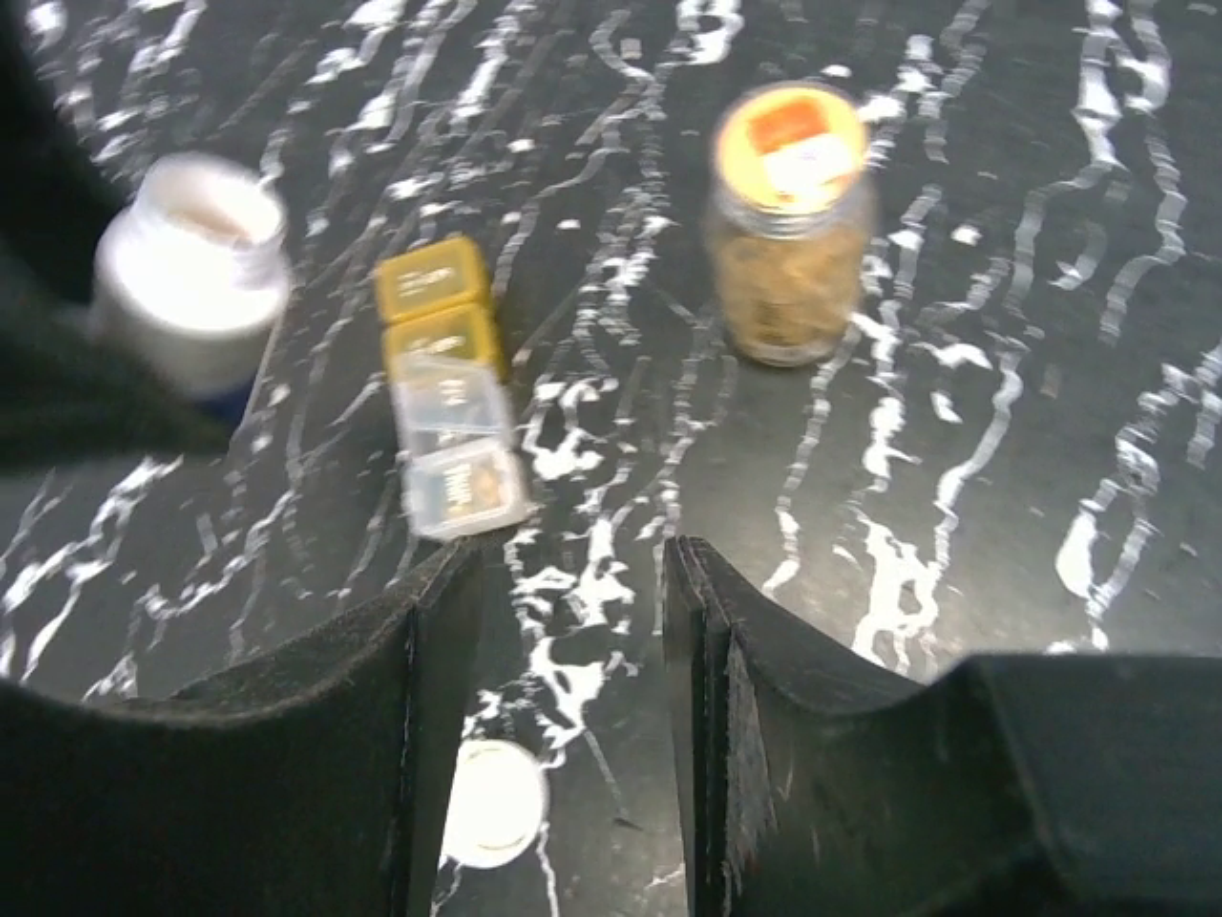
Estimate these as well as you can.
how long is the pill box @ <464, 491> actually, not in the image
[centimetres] 4.4
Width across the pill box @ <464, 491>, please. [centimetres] 3.1
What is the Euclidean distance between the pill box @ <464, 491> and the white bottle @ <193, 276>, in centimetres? 11.0
